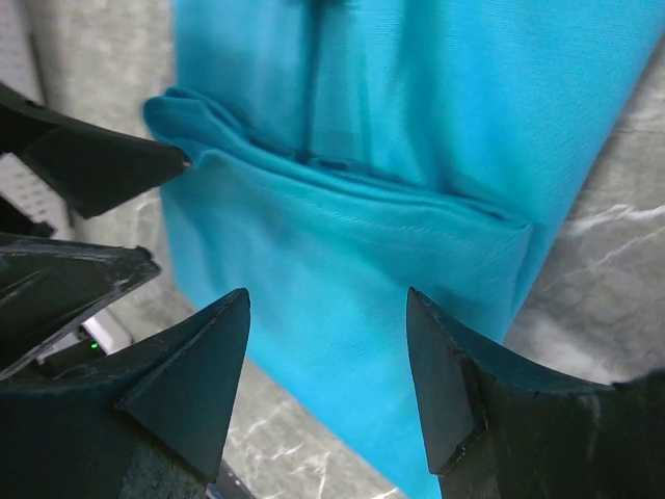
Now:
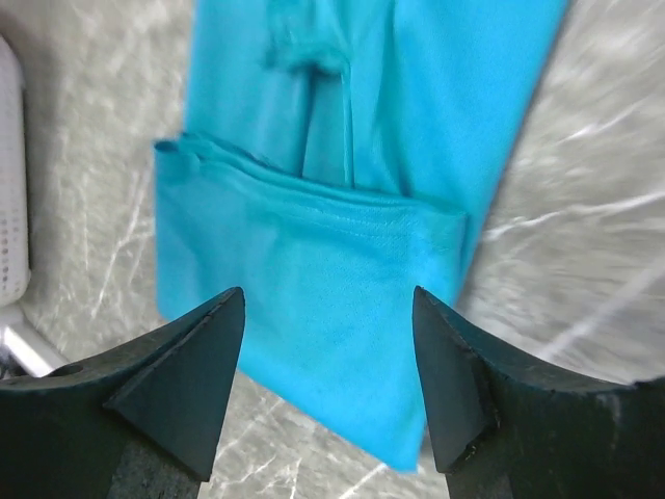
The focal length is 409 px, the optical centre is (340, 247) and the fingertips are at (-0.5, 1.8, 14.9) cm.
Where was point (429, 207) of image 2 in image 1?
[468, 212]
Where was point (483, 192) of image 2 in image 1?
[564, 186]
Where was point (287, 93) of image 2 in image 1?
[283, 32]
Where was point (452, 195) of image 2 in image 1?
[513, 189]
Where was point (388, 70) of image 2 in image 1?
out of view
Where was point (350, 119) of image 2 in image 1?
[362, 64]
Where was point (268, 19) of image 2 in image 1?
out of view
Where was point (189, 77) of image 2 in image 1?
[172, 9]
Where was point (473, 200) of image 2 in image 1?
[545, 198]
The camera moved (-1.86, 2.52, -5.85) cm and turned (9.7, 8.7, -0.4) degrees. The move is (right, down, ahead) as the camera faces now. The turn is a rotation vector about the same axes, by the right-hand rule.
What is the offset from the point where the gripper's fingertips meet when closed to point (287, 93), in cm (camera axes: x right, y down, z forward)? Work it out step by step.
Same point in image 1: (283, 32)
Lens distortion: small
With the camera's turn undone = (283, 32) rotated by (-9.7, -8.7, 0.4) degrees = (225, 108)
Shift in x = 225 - 287 = -62 px
Pixels from centre = 225 - 340 = -115 px
Depth = (focal length * move right - pixels from centre * move ahead) / shift = (409 * (-1.86) - (-115) * (-5.85)) / (-62) = (-760.74 - 672.75) / (-62) = -1433.49 / (-62) = 23.1 cm
Right of the camera = (x - centre x) * depth / focal length = (287 - 340) * 23.1 / 409 = -3.0 cm
Down from the camera = (y - centre y) * depth / focal length = (93 - 247) * 23.1 / 409 = -8.7 cm
From the fingertips = (right, down, depth) - fingertips = (-3.0, -8.7, 23.1) - (-0.5, 1.8, 14.9) = (-2.5, -10.5, 8.2) cm
Between the fingers? no
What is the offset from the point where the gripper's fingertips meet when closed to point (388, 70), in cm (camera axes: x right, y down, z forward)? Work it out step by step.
Same point in image 1: out of view, so can't triangulate
Depth: about 19.6 cm
Right of the camera = (x - centre x) * depth / focal length = (388 - 340) * 19.6 / 409 = 2.3 cm
Down from the camera = (y - centre y) * depth / focal length = (70 - 247) * 19.6 / 409 = -8.5 cm
From the fingertips = (right, down, depth) - fingertips = (2.3, -8.5, 19.6) - (-0.5, 1.8, 14.9) = (2.8, -10.3, 4.7) cm
Between the fingers? no
